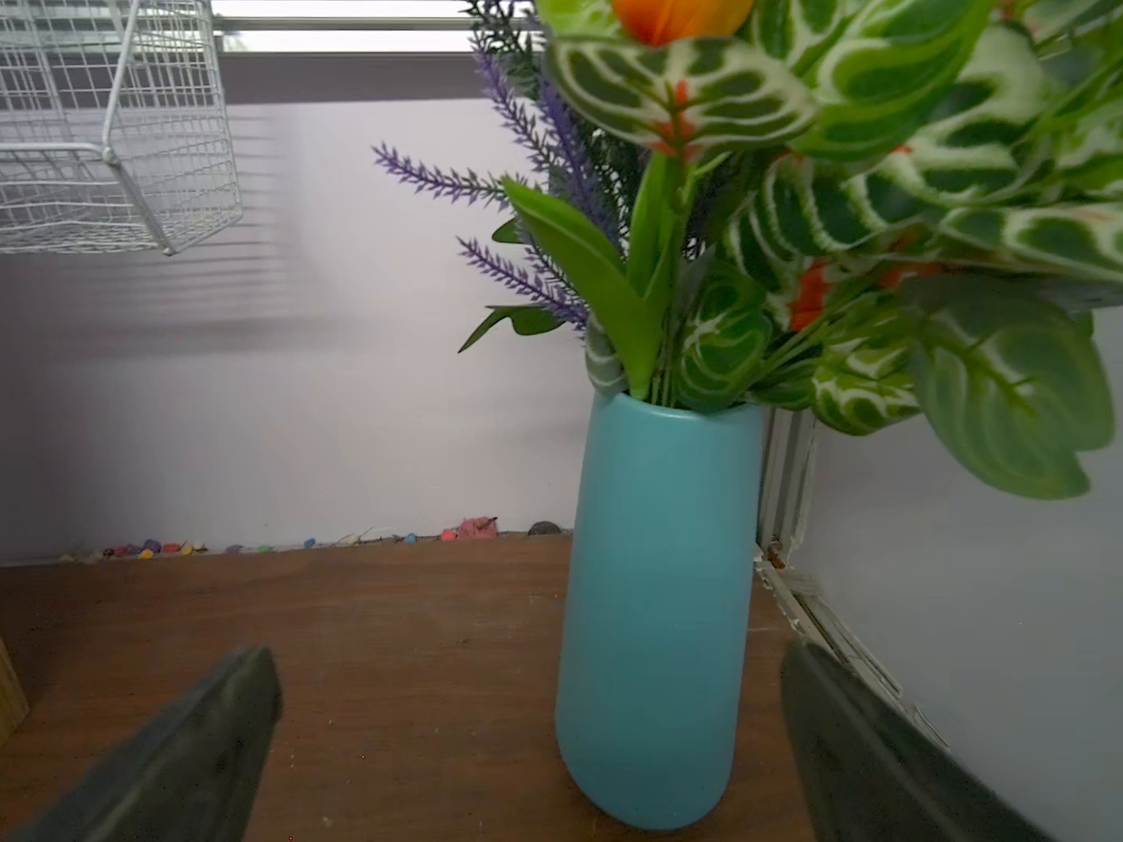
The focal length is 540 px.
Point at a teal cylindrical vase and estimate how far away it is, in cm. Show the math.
Pixel: (662, 563)
Edge pixels: (566, 603), (747, 622)
Span in pixels = √((747 - 566)² + (622 - 603)²) = 182 px
True span ≈ 8.7 cm
Depth = focal length × true span / span in pixels = 540 × 8.7 / 182 = 25.8 cm
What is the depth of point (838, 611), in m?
0.462
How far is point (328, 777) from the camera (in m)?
0.299
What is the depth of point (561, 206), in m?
0.158
